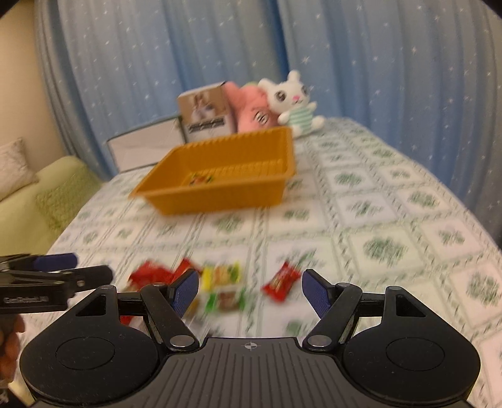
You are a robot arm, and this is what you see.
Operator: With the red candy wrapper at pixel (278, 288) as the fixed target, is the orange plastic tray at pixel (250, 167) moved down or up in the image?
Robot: Down
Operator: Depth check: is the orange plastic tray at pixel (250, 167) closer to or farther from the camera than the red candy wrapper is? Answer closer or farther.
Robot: Farther
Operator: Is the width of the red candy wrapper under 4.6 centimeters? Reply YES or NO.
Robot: YES
